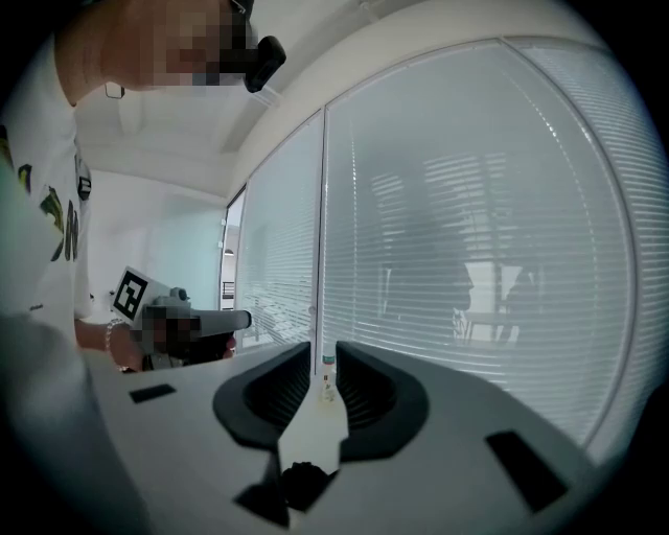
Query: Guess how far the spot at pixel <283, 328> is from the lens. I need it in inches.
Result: It's about 33.3 in away.
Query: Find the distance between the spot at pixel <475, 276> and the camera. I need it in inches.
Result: Roughly 13.3 in.
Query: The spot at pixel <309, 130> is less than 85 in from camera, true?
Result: Yes.
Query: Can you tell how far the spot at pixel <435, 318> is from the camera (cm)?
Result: The camera is 39.9 cm from the spot at pixel <435, 318>.
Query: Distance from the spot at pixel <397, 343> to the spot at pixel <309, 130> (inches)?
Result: My estimate is 51.5 in.
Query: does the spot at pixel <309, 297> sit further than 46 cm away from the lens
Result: Yes.
